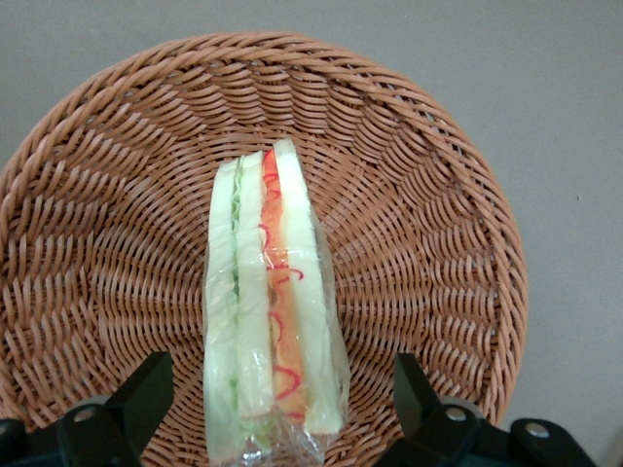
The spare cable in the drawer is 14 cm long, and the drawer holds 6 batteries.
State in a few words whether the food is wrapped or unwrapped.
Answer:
Wrapped in clear plastic
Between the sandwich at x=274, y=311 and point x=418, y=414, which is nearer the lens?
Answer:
The nearer one is point x=418, y=414.
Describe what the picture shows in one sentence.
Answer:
A sandwich in clear plastic wrap lies in a round brown wicker basket on a grey surface, with two black gripper fingers at the bottom edge.
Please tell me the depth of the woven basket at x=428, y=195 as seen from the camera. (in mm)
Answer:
It's 218mm away.
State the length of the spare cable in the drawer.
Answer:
14 cm
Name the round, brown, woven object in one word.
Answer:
Basket
